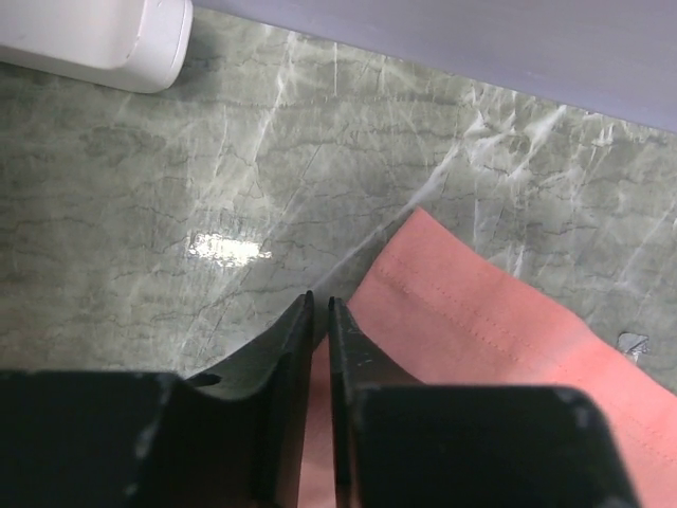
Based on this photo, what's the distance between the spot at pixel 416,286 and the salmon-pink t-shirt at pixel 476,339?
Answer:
About 3.0 centimeters.
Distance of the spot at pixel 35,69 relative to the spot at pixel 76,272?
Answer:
About 7.0 centimeters.
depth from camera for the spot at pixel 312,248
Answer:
About 15.4 centimeters.
